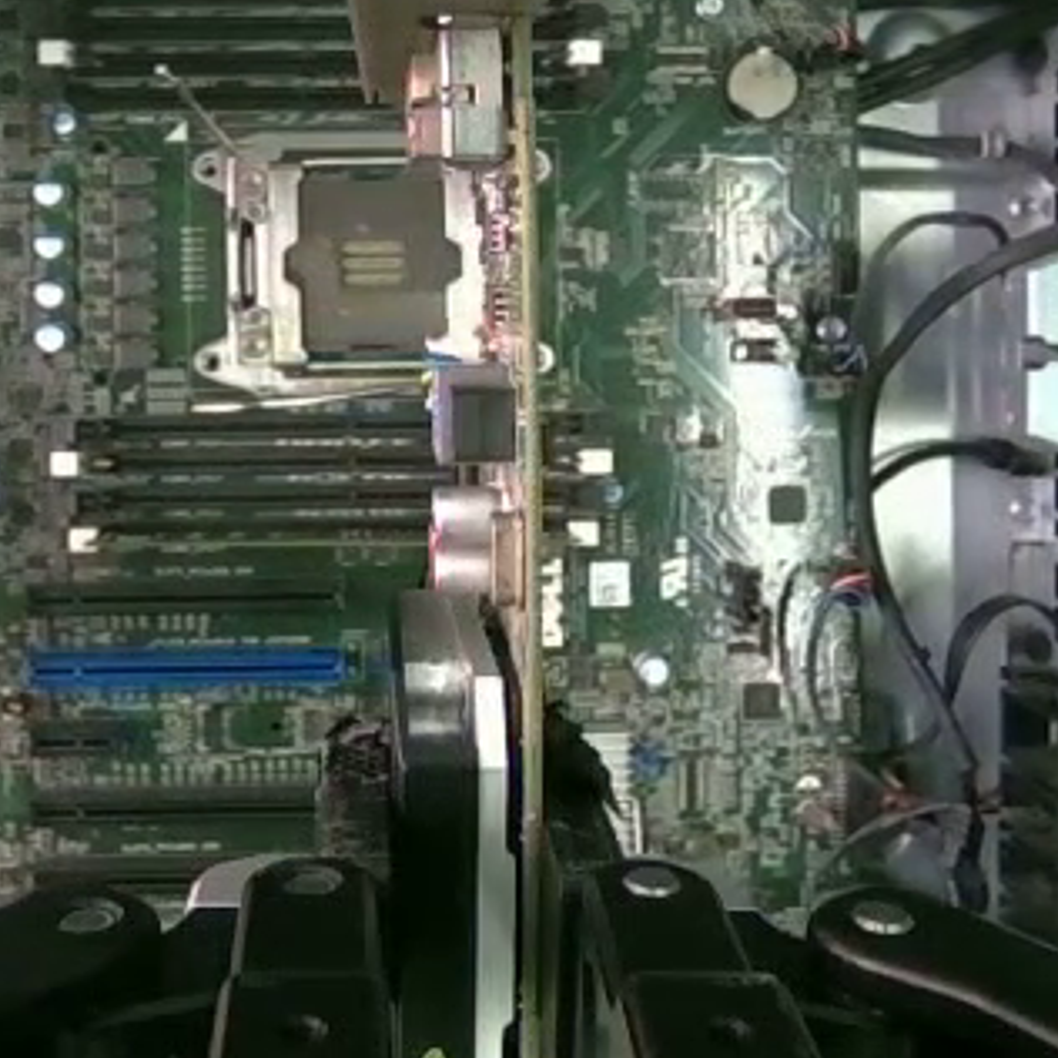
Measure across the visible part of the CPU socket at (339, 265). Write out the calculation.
True span ≈ 7.5 cm
Opposite edges: (339, 132), (339, 393)
Span in the image = 393 − 132 = 261 px
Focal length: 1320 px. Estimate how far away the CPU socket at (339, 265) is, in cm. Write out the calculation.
Distance from the camera = focal length × true span ÷ span in the image = 1320 × 7.5 ÷ 261 = 37.9 cm
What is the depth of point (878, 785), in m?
0.38
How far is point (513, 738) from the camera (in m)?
0.13
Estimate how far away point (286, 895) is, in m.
0.10
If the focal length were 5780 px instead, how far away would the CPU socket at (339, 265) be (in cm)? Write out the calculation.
Distance from the camera = focal length × true span ÷ span in the image = 5780 × 7.5 ÷ 261 = 166.1 cm
